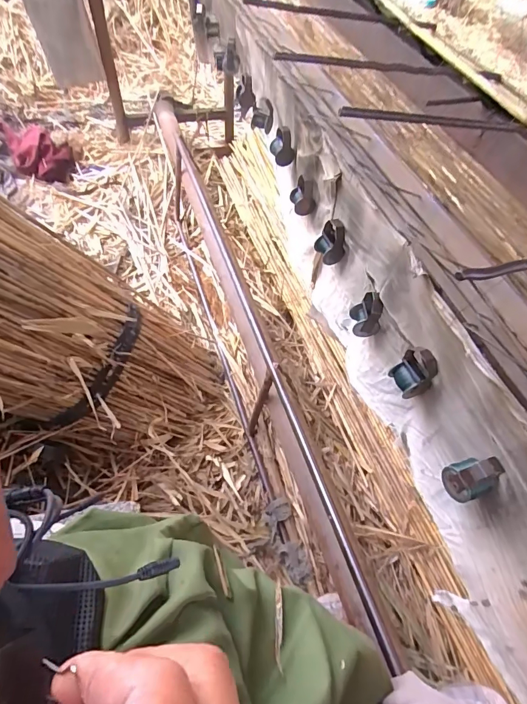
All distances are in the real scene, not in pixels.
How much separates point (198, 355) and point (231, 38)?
3.007 feet

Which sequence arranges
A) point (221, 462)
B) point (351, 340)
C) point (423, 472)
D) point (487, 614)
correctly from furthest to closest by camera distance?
1. point (221, 462)
2. point (351, 340)
3. point (423, 472)
4. point (487, 614)

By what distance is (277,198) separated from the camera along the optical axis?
60.25 inches

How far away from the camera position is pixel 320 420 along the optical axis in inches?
40.58

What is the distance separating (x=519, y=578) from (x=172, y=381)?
77.0cm

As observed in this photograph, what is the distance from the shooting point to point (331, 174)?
2.339ft

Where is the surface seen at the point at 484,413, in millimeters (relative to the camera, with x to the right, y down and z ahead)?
(274, 77, 490)

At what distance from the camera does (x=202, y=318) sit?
1264 mm

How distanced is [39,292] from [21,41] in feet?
5.130

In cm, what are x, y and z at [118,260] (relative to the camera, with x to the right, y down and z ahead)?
(-50.5, -31.7, 136.9)

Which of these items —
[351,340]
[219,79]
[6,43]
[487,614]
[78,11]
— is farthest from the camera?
[219,79]

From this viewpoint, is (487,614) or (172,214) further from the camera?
(172,214)

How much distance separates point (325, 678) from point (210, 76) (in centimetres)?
232.4

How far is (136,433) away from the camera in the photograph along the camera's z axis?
0.937 metres

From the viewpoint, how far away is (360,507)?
935mm

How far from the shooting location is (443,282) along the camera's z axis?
20.63 inches

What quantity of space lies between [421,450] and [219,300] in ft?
2.708

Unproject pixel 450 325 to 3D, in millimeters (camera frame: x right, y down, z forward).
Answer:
(240, -34, 506)

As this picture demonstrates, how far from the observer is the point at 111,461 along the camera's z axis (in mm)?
892

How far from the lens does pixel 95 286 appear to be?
2.807 feet

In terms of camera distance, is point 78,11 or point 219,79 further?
point 219,79

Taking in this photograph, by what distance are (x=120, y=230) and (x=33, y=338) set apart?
80.5 centimetres

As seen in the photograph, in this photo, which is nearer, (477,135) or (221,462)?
(477,135)
